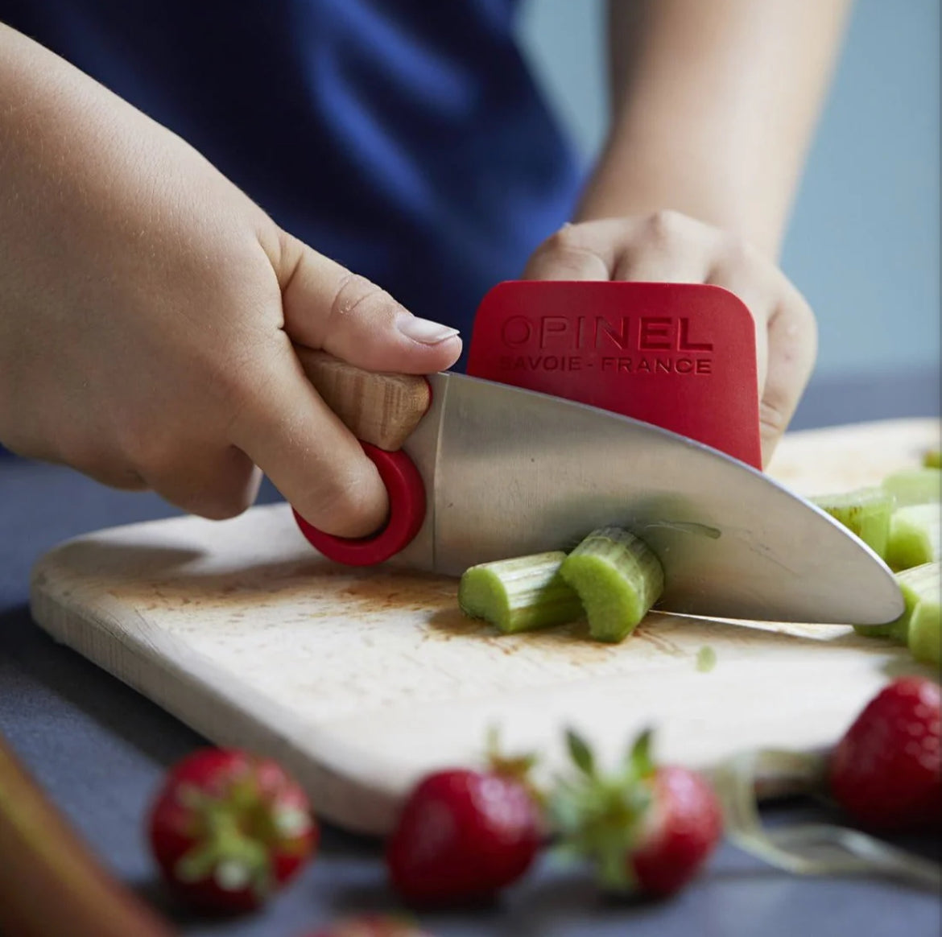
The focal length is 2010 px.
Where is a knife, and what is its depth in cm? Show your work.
Location: (587, 484)
Opposite edges: (309, 376), (898, 588)
Apparent size = √((898 - 309)² + (588 - 376)²) = 626 px
Actual size ≈ 13.3 cm
Distance from the camera = focal length · actual size / apparent size = 2010 · 13.3 / 626 = 42.7 cm
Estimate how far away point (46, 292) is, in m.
0.431
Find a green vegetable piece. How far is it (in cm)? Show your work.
Location: (519, 593)
Opposite edges: (458, 592), (577, 595)
Apparent size = √((577 - 458)² + (595 - 592)²) = 119 px
Actual size ≈ 2.5 cm
Distance from the camera = focal length · actual size / apparent size = 2010 · 2.5 / 119 = 42.2 cm
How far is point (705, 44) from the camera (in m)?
0.585
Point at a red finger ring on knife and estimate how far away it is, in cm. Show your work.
Location: (395, 522)
Opposite edges: (337, 561), (417, 469)
Apparent size = √((417 - 337)² + (561 - 469)²) = 122 px
Actual size ≈ 2.7 cm
Distance from the camera = focal length · actual size / apparent size = 2010 · 2.7 / 122 = 44.5 cm
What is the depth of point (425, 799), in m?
0.321
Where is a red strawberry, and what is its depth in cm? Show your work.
Location: (229, 830)
Opposite edges: (150, 839), (314, 820)
Apparent size = √((314 - 150)² + (839 - 820)²) = 165 px
Actual size ≈ 2.6 cm
Distance from the camera = focal length · actual size / apparent size = 2010 · 2.6 / 165 = 31.7 cm
